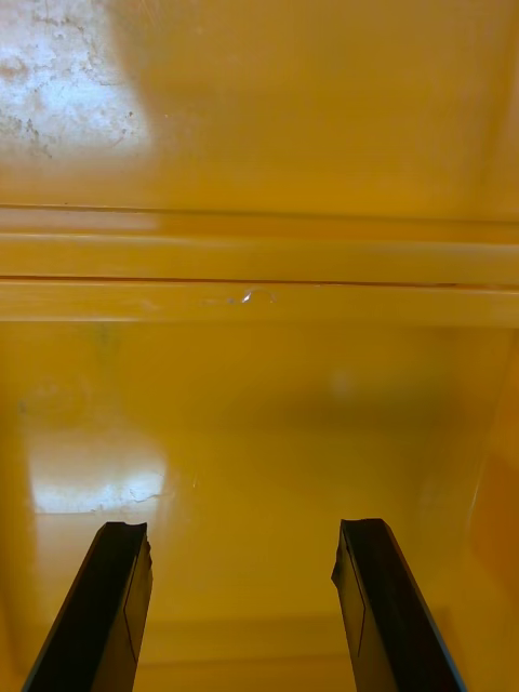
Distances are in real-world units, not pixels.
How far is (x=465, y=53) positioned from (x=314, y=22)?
70 mm

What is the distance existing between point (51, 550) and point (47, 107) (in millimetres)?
244

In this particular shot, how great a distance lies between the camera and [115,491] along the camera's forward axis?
24.6 centimetres

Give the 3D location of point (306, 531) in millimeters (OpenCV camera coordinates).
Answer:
(36, 123, 266)

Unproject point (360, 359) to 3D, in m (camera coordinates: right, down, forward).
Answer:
(0.060, 0.013, 0.231)

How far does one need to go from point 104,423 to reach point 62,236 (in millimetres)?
123

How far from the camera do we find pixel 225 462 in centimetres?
24.5

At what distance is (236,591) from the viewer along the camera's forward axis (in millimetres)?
278

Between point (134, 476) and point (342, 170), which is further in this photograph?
point (134, 476)

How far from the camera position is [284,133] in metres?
0.193

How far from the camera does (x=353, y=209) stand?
206mm

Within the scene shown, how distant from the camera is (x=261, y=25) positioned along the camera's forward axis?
179 millimetres

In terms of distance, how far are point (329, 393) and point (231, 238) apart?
123 millimetres

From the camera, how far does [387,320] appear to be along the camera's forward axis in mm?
157

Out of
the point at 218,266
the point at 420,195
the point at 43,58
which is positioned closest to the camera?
the point at 218,266

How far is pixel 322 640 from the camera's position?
0.980ft

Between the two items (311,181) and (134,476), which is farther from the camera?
(134,476)

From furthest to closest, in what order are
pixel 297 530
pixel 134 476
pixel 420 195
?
pixel 297 530
pixel 134 476
pixel 420 195

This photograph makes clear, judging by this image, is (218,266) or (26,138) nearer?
(218,266)

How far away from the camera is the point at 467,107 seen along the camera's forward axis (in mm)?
195

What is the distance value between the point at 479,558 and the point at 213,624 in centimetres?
18.1

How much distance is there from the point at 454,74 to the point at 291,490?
0.759 feet

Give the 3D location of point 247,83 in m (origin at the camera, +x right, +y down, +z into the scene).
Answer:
(-0.001, -0.111, 0.186)
